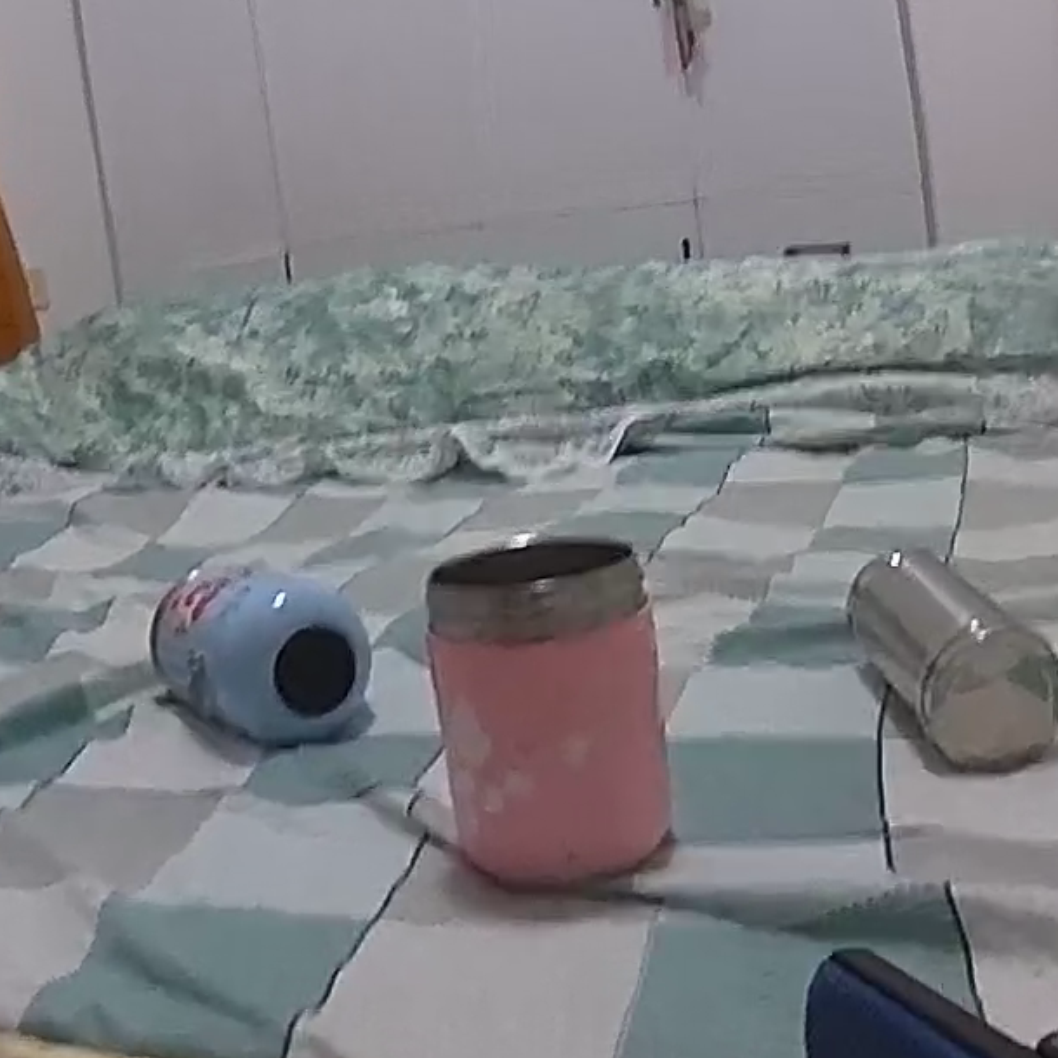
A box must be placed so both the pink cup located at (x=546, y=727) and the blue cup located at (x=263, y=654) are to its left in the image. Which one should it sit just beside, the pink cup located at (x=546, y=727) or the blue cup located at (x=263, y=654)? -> the pink cup
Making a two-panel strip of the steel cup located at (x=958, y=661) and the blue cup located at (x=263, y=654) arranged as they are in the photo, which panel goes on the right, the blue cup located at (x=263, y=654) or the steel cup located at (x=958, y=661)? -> the steel cup
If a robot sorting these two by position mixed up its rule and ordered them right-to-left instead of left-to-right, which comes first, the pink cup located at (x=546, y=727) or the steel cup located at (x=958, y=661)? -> the steel cup
